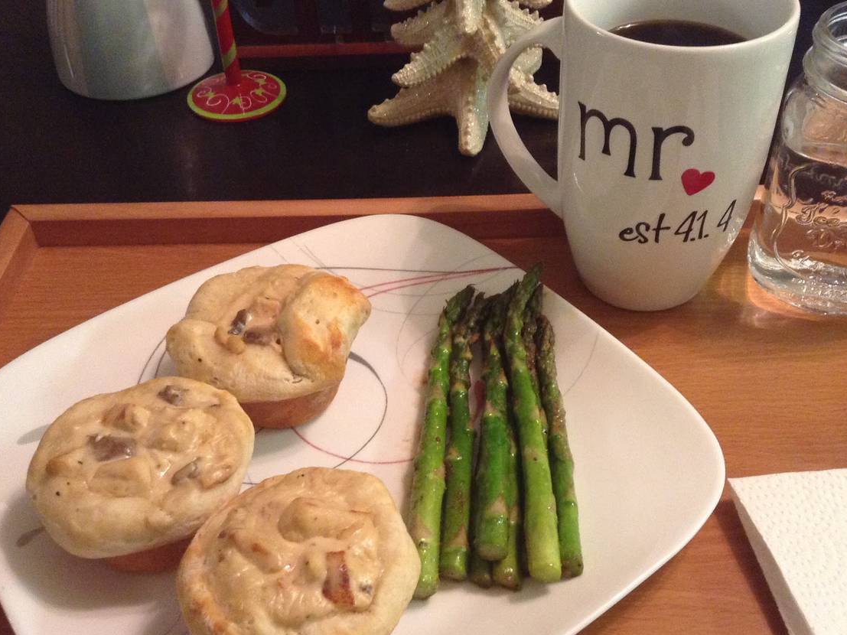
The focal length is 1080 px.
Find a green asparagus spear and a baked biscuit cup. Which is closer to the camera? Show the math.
Green asparagus spear: at (532, 444), depth ≈ 39.6 cm
Baked biscuit cup: at (301, 578), depth ≈ 33.4 cm
Compare the depths: 33.4 < 39.6
Closer: baked biscuit cup
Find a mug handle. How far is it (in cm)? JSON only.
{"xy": [506, 122], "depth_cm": 45.6}
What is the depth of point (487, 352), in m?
0.438
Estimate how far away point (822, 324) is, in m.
0.458
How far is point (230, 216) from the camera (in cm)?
49.0
